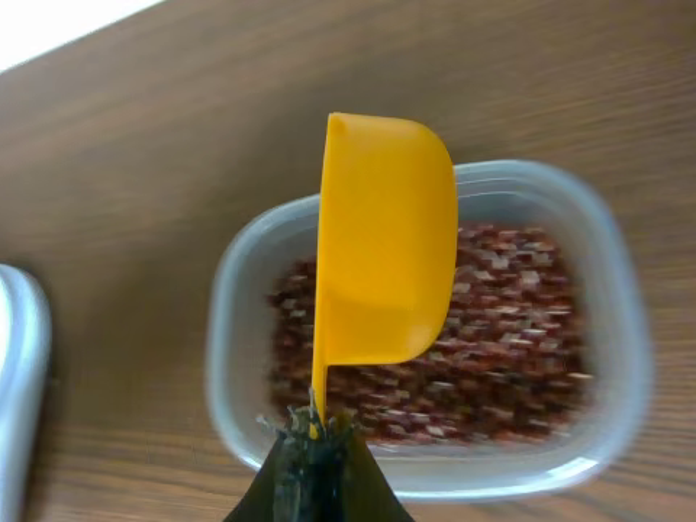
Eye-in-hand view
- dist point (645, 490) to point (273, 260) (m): 0.183
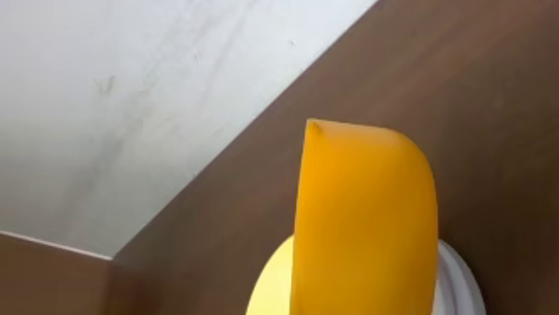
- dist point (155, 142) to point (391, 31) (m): 0.385
